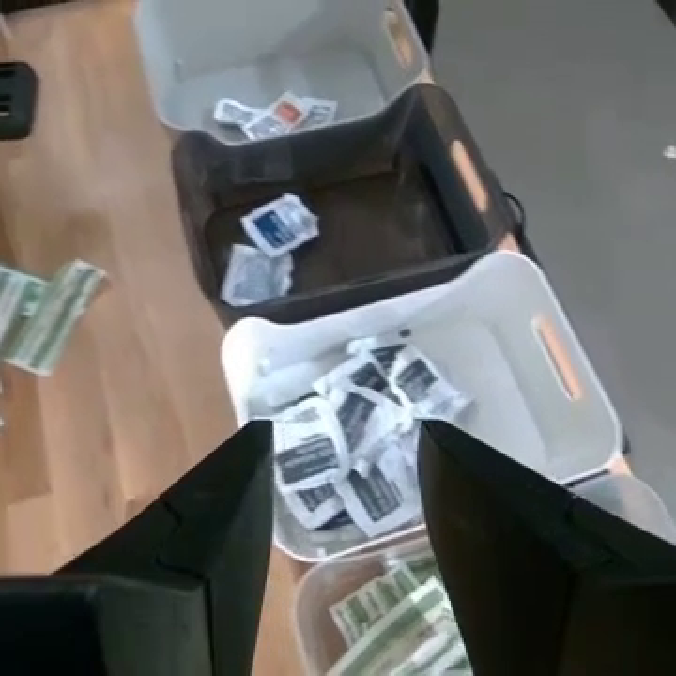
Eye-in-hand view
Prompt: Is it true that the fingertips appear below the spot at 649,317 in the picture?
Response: Yes.

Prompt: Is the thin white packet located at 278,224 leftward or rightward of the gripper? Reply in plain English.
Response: Left!

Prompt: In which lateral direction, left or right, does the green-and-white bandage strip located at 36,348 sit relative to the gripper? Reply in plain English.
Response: Easy: left.

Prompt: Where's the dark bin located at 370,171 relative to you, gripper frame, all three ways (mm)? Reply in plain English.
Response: That's 47 millimeters to the right, 9 millimeters up and 399 millimeters forward.

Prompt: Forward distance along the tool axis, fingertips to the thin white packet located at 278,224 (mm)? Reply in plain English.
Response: 361 millimeters forward.

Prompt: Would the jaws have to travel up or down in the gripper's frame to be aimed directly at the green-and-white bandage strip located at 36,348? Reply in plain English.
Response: In the gripper frame, pointing straight at the green-and-white bandage strip located at 36,348 requires the gripper to move down.

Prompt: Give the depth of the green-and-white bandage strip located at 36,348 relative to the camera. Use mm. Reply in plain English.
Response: Roughly 423 millimeters.

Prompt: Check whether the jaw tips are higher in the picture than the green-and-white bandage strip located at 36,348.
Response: No.

